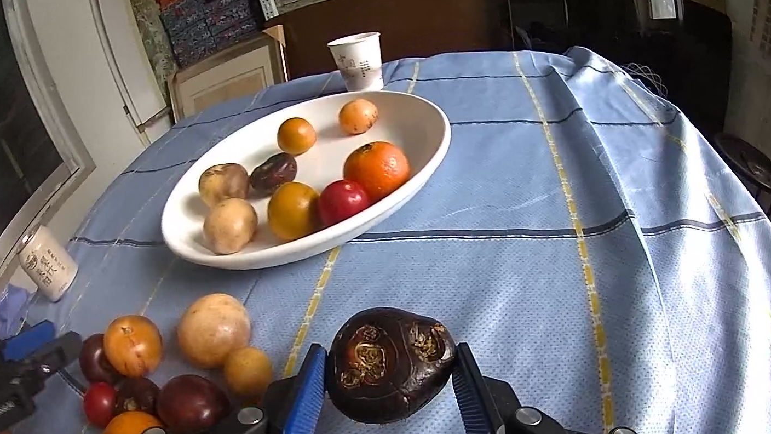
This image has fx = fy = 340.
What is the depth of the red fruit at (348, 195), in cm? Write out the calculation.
True span ≈ 3.0 cm
Edge pixels: (319, 210), (364, 188)
Span in pixels = sqrt((364 - 319)^2 + (210 - 188)^2) = 50 px
Distance from the camera = focal length * true span / span in pixels = 340 * 3.0 / 50 = 20.4 cm
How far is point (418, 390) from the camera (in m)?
0.107
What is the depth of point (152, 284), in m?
0.241
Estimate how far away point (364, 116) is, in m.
0.307
